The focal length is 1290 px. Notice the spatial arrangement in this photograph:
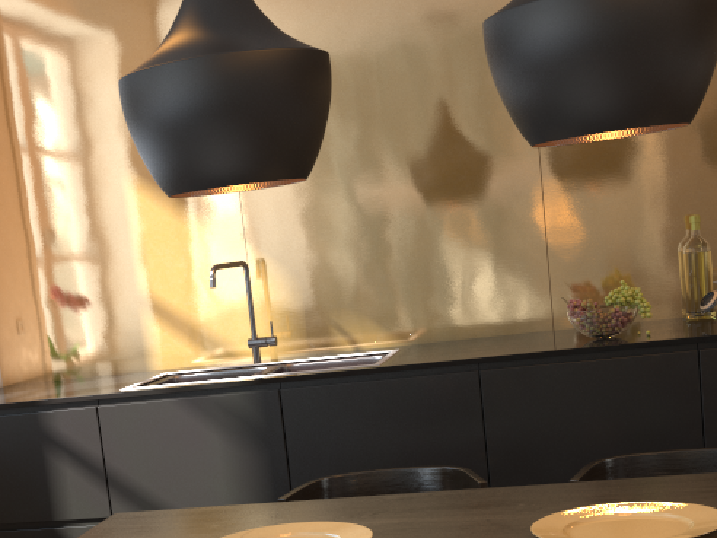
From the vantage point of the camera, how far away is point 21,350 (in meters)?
4.99

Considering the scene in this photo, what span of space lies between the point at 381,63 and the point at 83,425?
1.64 metres

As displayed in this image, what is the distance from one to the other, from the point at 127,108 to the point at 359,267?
7.70 ft

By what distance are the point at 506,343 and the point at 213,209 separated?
122cm

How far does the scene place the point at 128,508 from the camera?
421 cm

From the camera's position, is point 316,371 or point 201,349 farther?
point 201,349

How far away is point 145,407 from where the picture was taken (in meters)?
4.18

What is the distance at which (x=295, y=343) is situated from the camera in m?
4.81

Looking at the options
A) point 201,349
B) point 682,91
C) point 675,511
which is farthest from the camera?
point 201,349

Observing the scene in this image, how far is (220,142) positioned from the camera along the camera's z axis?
2.39 meters

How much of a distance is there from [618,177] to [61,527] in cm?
224

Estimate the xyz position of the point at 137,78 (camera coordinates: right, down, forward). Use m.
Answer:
(-0.41, -0.35, 2.42)

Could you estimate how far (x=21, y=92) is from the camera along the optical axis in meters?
4.94

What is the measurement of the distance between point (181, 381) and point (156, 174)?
2263 millimetres

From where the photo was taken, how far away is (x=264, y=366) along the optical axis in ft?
15.1

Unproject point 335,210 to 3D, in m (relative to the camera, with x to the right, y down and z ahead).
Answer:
(-0.09, -0.21, 4.77)

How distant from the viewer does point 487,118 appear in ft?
15.3

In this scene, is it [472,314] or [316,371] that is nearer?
[316,371]

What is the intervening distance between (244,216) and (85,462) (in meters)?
1.14

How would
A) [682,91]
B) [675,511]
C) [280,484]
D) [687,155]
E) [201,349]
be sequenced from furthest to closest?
[201,349] > [687,155] > [280,484] > [675,511] > [682,91]

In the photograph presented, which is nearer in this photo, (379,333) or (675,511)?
(675,511)

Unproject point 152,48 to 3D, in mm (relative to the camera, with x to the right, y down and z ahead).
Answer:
(-761, -802, 4856)

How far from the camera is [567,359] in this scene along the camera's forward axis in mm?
3977
